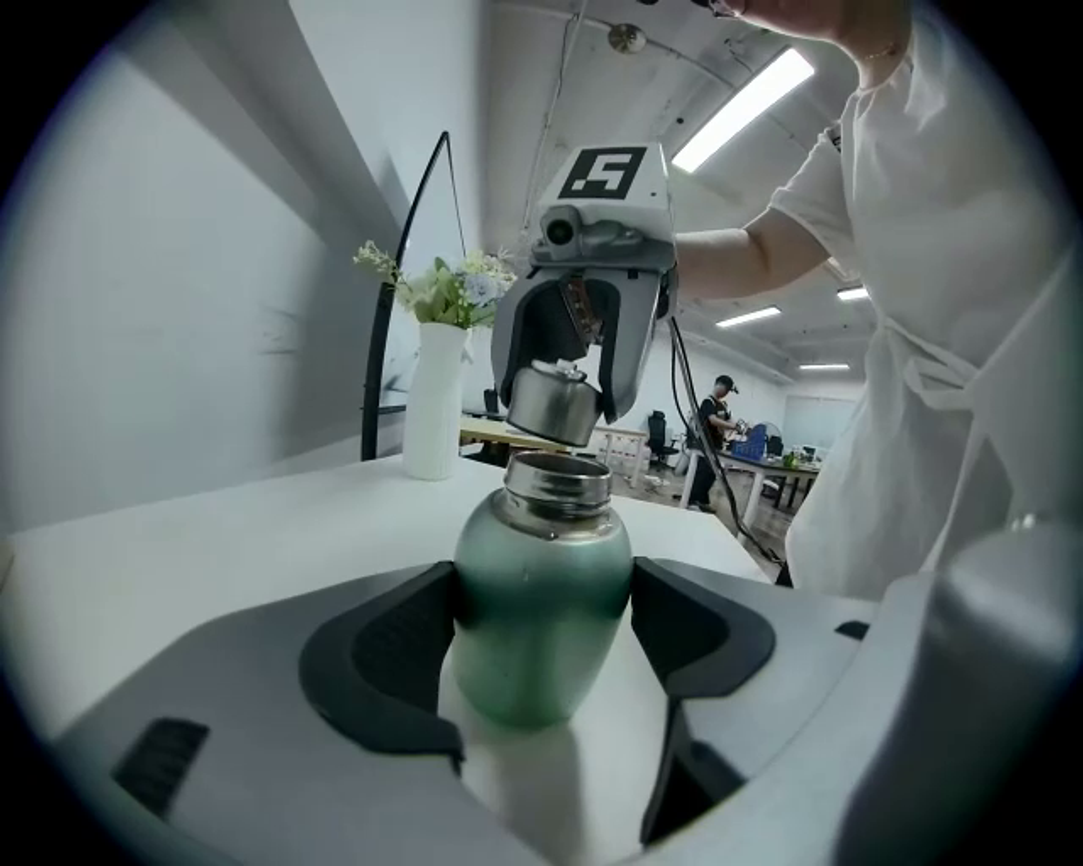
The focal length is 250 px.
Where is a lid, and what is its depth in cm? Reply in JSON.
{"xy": [555, 400], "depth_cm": 12.0}
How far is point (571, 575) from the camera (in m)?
0.083
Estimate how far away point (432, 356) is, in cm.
35.6
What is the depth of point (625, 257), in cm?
14.2
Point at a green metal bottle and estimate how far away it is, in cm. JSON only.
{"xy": [537, 609], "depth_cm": 8.1}
